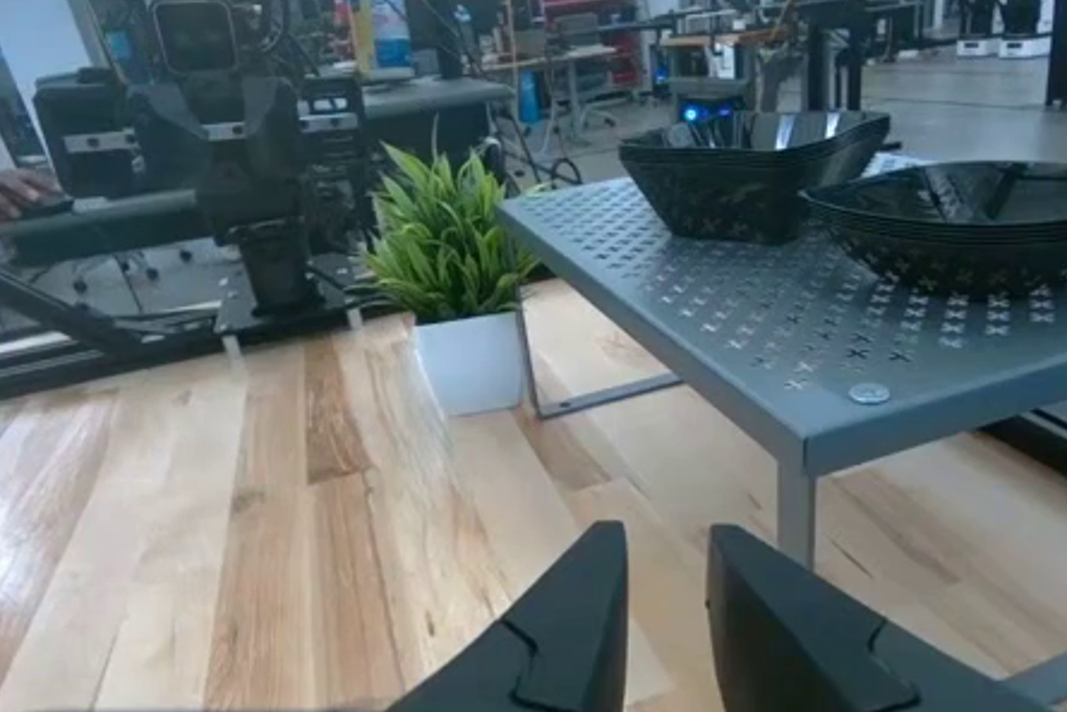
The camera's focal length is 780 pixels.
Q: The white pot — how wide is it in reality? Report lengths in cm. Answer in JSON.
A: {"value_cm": 6.4}
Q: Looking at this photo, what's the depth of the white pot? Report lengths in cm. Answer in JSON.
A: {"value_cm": 48.7}
